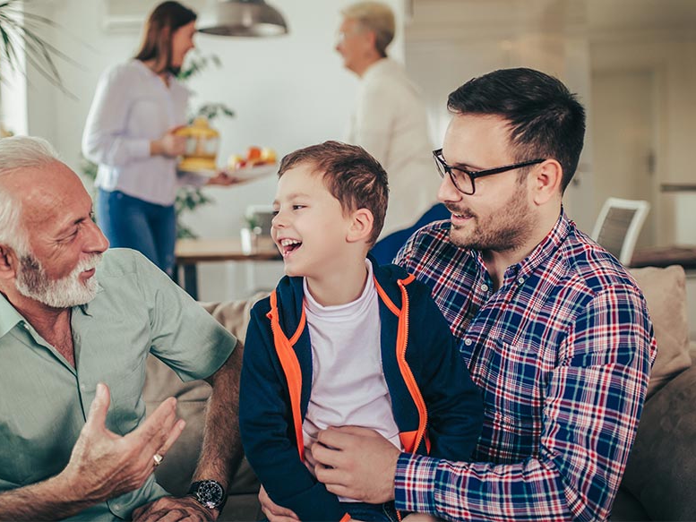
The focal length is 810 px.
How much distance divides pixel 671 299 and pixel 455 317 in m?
0.75

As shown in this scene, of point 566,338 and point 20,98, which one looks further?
point 20,98

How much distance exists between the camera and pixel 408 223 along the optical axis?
10.3 ft

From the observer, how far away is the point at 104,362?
4.61 ft

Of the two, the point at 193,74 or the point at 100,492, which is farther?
the point at 193,74

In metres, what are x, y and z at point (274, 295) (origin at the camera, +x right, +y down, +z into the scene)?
(-0.13, 0.06, 1.39)

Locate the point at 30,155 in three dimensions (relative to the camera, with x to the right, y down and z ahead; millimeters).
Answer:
(-546, -182, 1365)

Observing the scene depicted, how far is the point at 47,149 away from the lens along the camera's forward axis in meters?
1.42

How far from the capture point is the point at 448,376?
4.56 ft

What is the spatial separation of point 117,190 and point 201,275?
3724 millimetres

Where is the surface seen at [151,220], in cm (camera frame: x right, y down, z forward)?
(-89, -18, 363)

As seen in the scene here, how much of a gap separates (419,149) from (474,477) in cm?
203

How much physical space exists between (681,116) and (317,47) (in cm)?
380

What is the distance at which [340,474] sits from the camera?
130cm

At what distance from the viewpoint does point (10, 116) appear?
5954 mm

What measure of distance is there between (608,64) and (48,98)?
17.6 feet

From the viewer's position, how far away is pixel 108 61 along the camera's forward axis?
685 cm

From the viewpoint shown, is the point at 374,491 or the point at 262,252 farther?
the point at 262,252

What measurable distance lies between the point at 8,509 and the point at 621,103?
26.7 feet

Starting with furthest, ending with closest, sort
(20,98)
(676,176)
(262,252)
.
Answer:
1. (676,176)
2. (20,98)
3. (262,252)

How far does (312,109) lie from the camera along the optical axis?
7068mm

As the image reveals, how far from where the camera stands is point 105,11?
266 inches

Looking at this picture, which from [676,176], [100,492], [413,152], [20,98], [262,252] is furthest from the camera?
[676,176]
